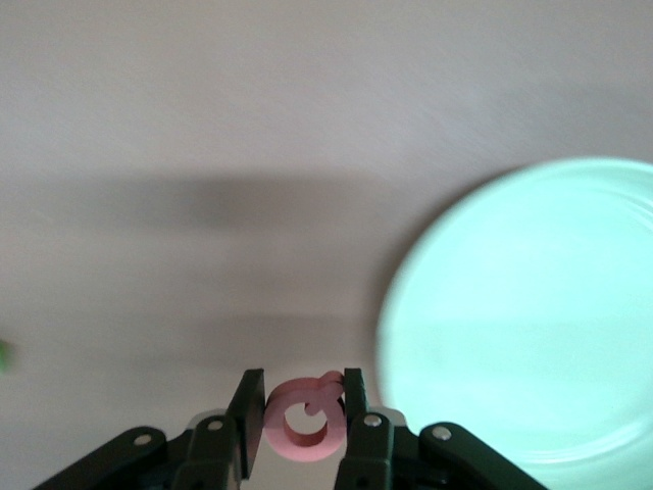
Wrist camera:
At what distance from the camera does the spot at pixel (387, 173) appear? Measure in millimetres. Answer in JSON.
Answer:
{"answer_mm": 208}
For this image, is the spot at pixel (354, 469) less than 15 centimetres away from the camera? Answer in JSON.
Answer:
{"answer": true}
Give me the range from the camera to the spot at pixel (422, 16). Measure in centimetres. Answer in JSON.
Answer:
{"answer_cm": 19.3}
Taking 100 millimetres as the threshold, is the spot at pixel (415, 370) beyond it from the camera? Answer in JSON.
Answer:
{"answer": true}
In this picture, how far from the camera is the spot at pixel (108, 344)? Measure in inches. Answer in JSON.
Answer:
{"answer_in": 9.3}
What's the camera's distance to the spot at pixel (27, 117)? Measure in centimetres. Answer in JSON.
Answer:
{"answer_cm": 21.0}
